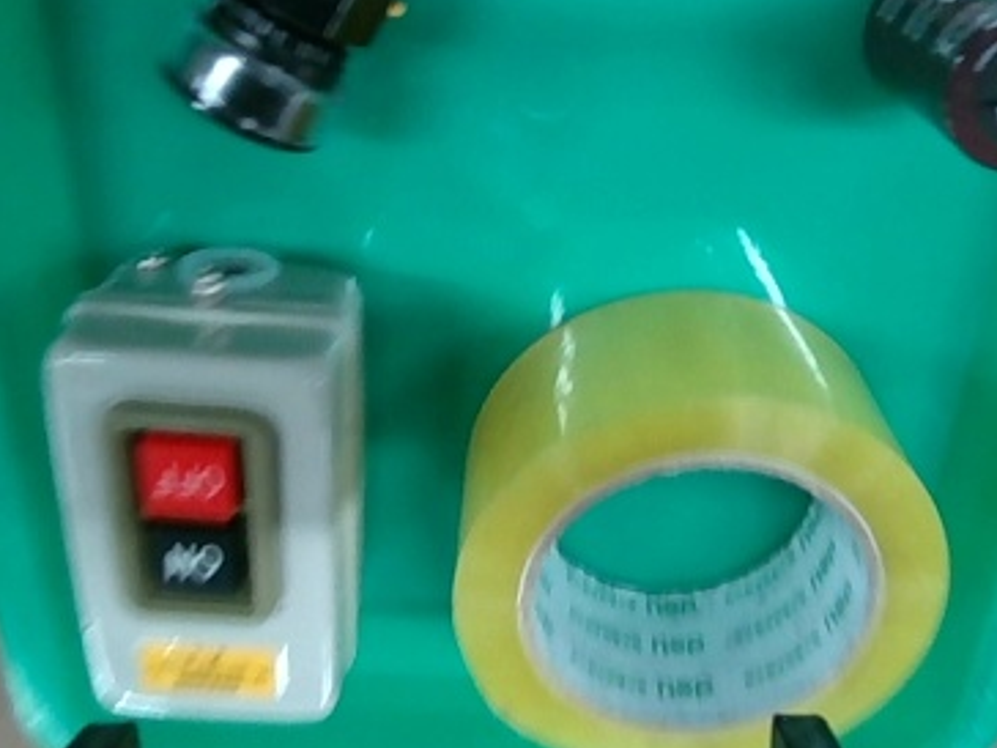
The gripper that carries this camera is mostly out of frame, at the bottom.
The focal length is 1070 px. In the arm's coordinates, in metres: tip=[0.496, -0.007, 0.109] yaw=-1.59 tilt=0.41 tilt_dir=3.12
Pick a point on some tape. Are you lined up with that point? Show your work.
Tape: pixel (620, 675)
Where the gripper would land: (479, 457)
Gap right in the image ≈ 0.032 m
Gap up in the image ≈ -0.070 m
Image right, in the arm's axes = (cos(yaw), sin(yaw)) = (cos(-1.59), sin(-1.59)) = (-0.019, -1.000)
Image up, in the arm's axes = (-sin(yaw), cos(yaw)) = (1.000, -0.019)
Move = gap right × image right + gap up × image up = 0.032 × (-0.019, -1.000) + (-0.070) × (1.000, -0.019) = (-0.071, -0.031) m
Target = tip + move = (0.496, -0.007) + (-0.071, -0.031) = (0.425, -0.038) m
Distance to move = √((-0.071)² + (-0.031)²) = 0.077 m
Lined up (within 0.02 m)? 0.077 ≥ 0.02, so no
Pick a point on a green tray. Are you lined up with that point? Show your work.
Green tray: pixel (620, 100)
Where the gripper would land: (479, 457)
Gap right in the image ≈ 0.032 m
Gap up in the image ≈ 0.068 m
Image right, in the arm's axes = (cos(yaw), sin(yaw)) = (cos(-1.59), sin(-1.59)) = (-0.019, -1.000)
Image up, in the arm's axes = (-sin(yaw), cos(yaw)) = (1.000, -0.019)
Move = gap right × image right + gap up × image up = 0.032 × (-0.019, -1.000) + 0.068 × (1.000, -0.019) = (0.067, -0.033) m
Target = tip + move = (0.496, -0.007) + (0.067, -0.033) = (0.563, -0.040) m
Distance to move = √(0.067² + (-0.033)²) = 0.075 m
Lined up (within 0.02 m)? 0.075 ≥ 0.02, so no
